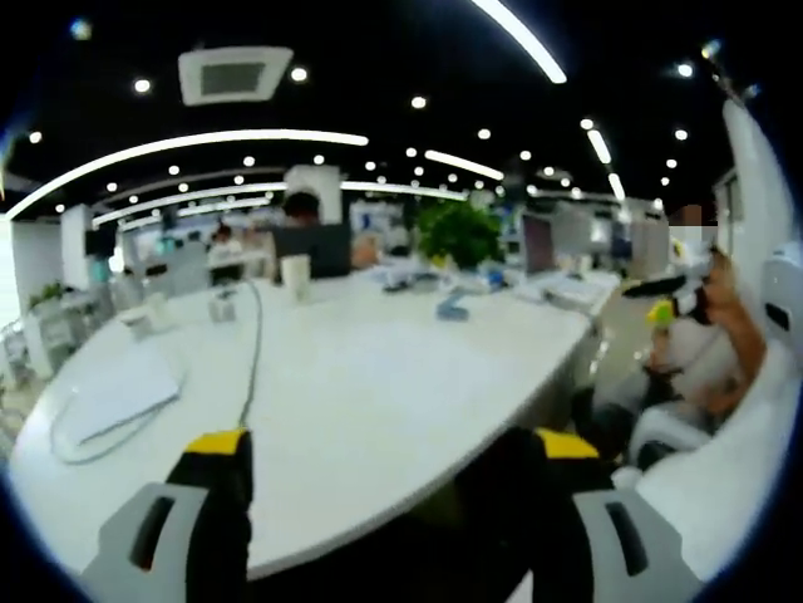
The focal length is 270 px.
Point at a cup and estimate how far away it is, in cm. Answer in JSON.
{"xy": [294, 266], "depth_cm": 67.0}
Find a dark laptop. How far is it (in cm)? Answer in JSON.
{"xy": [324, 241], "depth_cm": 99.6}
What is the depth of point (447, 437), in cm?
24.6
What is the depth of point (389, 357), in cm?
41.9
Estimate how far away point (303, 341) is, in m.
0.48
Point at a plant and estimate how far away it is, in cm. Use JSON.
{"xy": [458, 231], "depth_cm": 80.3}
